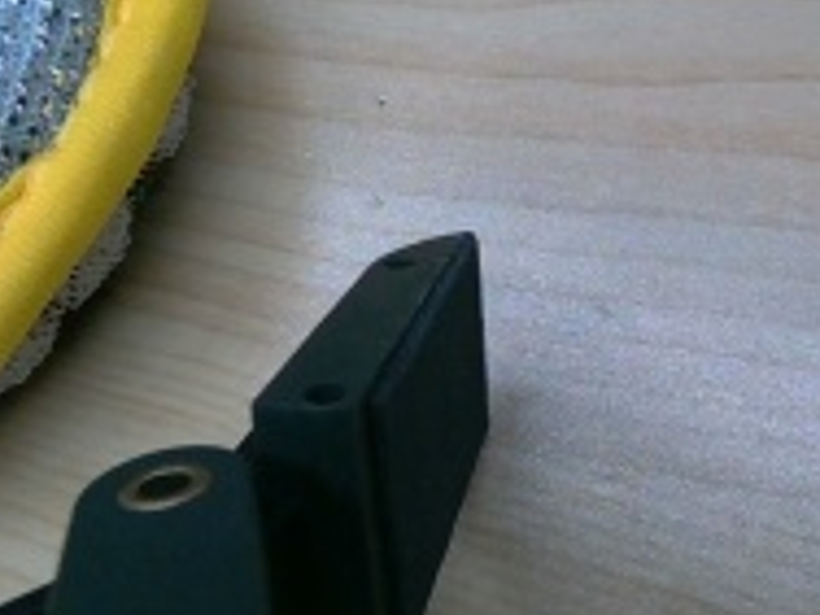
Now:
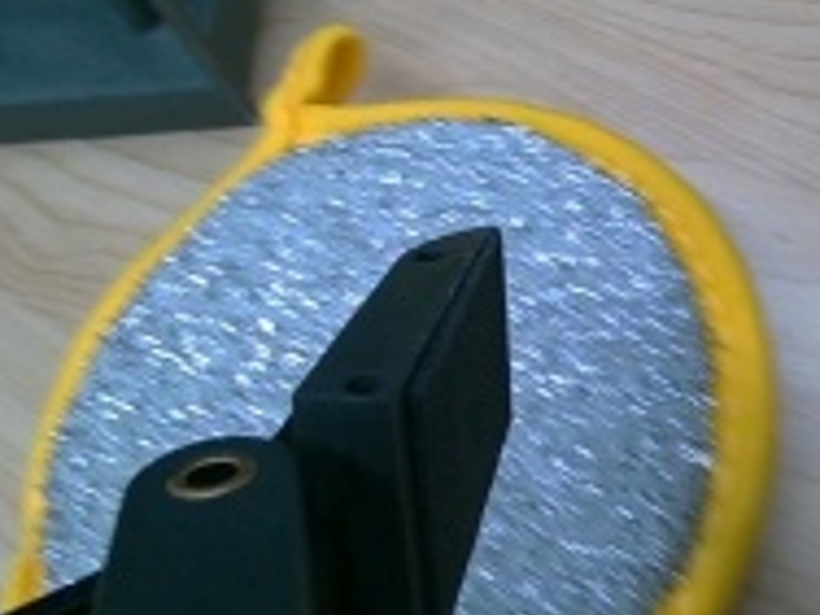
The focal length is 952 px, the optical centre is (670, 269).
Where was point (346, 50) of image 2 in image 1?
out of view
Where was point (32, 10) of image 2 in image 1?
out of view
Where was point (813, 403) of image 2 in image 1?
[309, 41]
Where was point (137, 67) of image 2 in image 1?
out of view
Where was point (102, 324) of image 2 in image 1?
out of view
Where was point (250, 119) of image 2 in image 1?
out of view
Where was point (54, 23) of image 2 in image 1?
out of view
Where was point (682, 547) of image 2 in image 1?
[40, 105]
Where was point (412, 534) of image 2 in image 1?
on the gripper
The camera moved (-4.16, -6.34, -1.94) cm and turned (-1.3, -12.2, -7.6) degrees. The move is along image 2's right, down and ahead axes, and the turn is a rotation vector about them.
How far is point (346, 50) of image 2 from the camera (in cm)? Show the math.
Same point in image 1: out of view, so can't triangulate
Estimated depth ≈ 18.4 cm
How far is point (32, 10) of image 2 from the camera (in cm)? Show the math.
Same point in image 1: out of view, so can't triangulate
Estimated depth ≈ 20.7 cm
